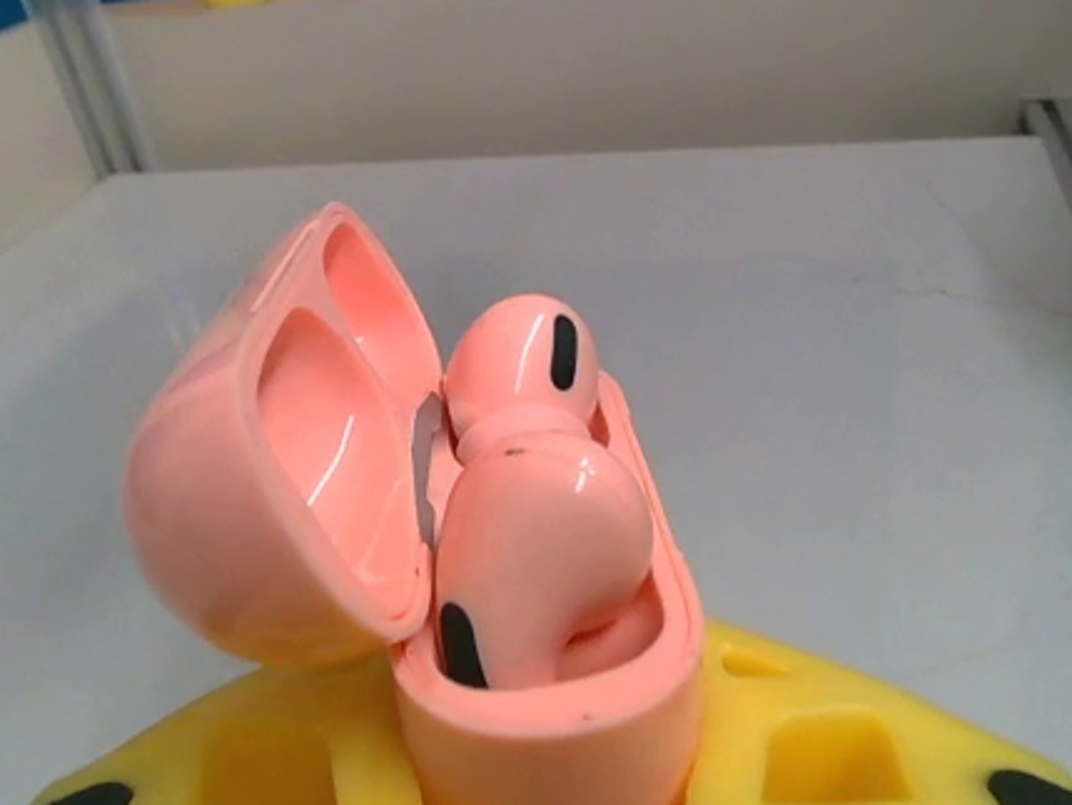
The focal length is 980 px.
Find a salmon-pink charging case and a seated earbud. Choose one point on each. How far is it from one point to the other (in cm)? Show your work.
Salmon-pink charging case: at (270, 487), depth ≈ 5.4 cm
Seated earbud: at (547, 542), depth ≈ 6.5 cm
Difference across the image ≈ 1.6 cm
Depth difference = 6.5 - 5.4 = 1.1 cm
Total distance = sqrt(difference across the image^2 + depth difference^2) = sqrt(1.6^2 + 1.1^2) = 1.9 cm
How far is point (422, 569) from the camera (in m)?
0.066
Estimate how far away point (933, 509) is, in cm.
35.2
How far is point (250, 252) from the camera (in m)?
0.634
